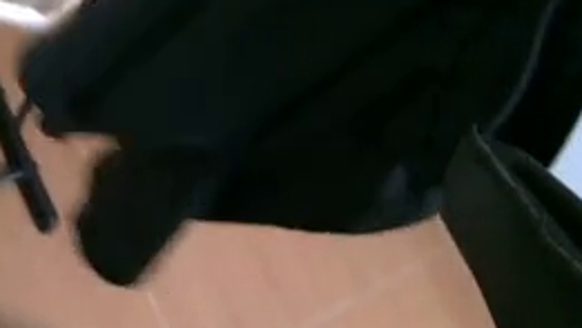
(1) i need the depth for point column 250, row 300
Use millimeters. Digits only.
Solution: 1485
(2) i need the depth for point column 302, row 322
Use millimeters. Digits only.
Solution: 1531
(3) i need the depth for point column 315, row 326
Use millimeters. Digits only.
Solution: 1543
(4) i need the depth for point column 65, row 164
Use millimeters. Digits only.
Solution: 1370
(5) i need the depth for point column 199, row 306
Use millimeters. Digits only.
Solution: 1415
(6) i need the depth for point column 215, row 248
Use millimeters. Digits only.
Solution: 1490
